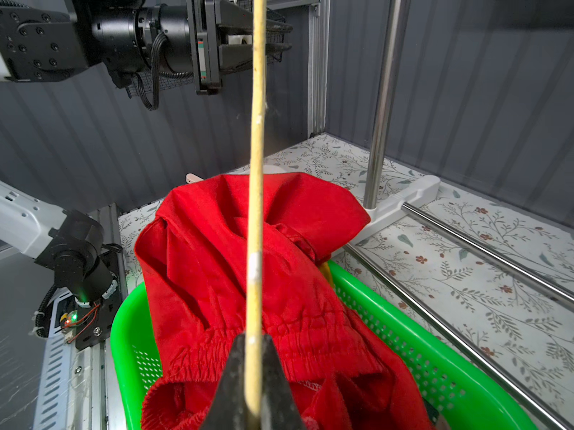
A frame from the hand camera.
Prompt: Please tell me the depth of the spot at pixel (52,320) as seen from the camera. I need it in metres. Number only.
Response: 0.374

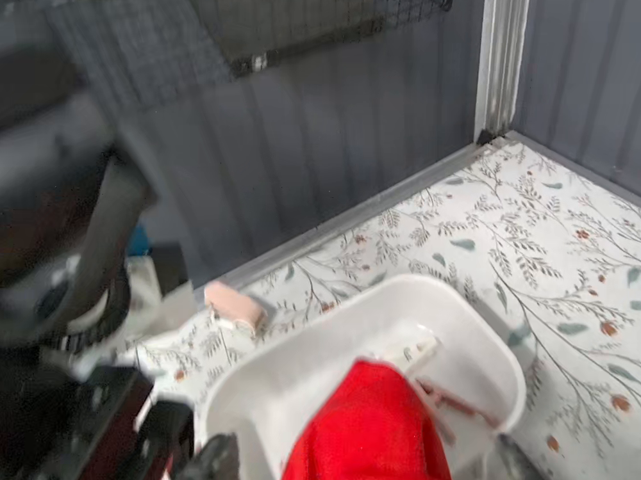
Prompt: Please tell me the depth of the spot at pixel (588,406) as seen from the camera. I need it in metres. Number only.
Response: 0.365

